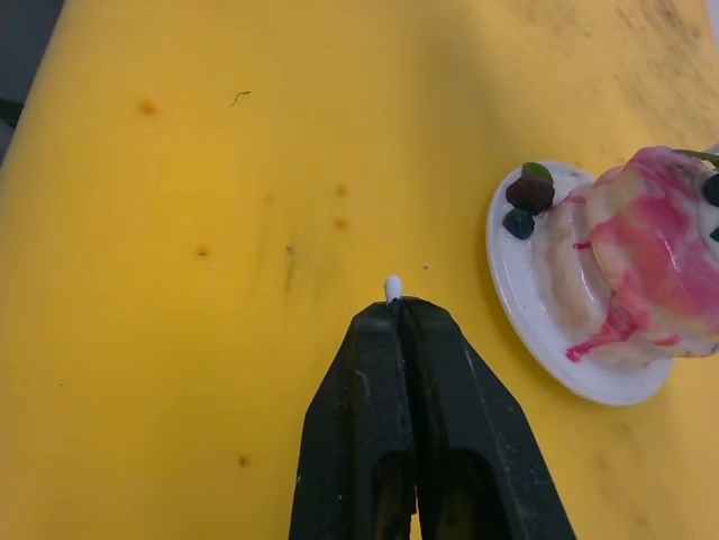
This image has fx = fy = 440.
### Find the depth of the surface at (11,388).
around 113 mm

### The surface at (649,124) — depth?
around 314 mm

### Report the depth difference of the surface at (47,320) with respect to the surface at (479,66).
around -127 mm

